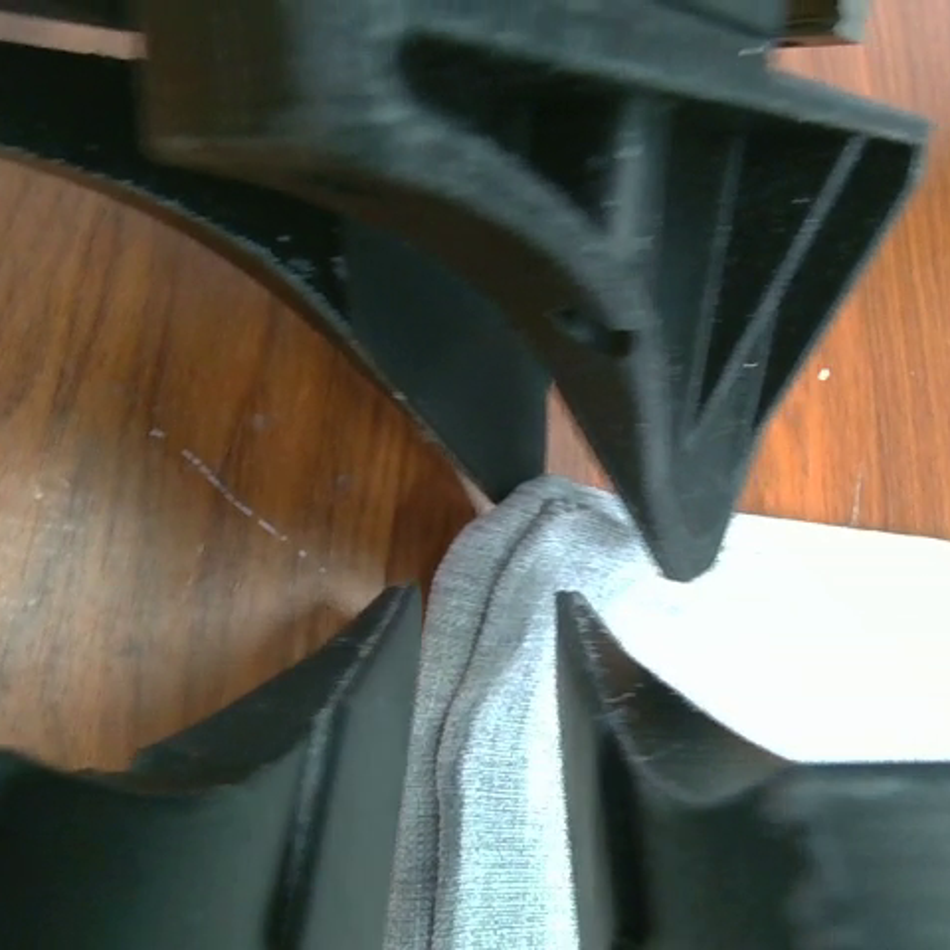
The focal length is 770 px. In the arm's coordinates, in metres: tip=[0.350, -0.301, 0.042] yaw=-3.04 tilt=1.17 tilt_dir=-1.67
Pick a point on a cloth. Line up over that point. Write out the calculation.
Cloth: at (826, 642)
Where the gripper would land: (458, 615)
Gap right in the image ≈ 0.118 m
Gap up in the image ≈ 0.000 m
Image right, in the arm's axes = (cos(yaw), sin(yaw)) = (cos(-3.04), sin(-3.04)) = (-0.995, -0.101)
Image up, in the arm's axes = (-sin(yaw), cos(yaw)) = (0.101, -0.995)
Move = gap right * image right + gap up * image up = 0.118 * (-0.995, -0.101) + 0.000 * (0.101, -0.995) = (-0.117, -0.012) m
Target = tip + move = (0.350, -0.301) + (-0.117, -0.012) = (0.233, -0.313) m
Length of the move = sqrt((-0.117)^2 + (-0.012)^2) = 0.118 m
Already lined up (within 0.02 m)? 0.118 >= 0.02, so no
